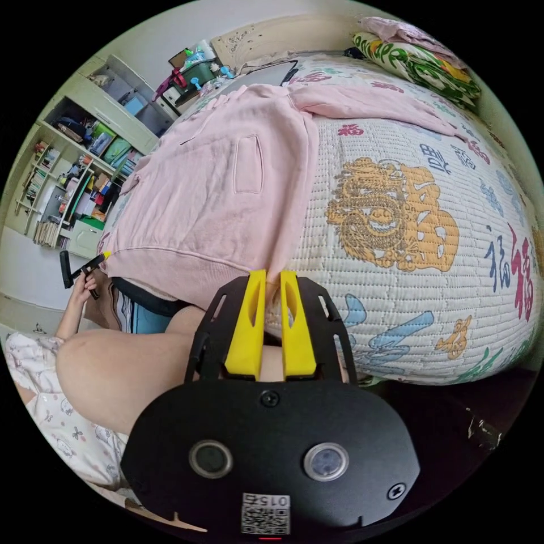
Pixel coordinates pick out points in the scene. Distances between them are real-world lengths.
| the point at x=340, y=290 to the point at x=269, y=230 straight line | 4.4 in |
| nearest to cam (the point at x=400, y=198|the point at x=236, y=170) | the point at x=400, y=198 |
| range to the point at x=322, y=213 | 7.6 in |
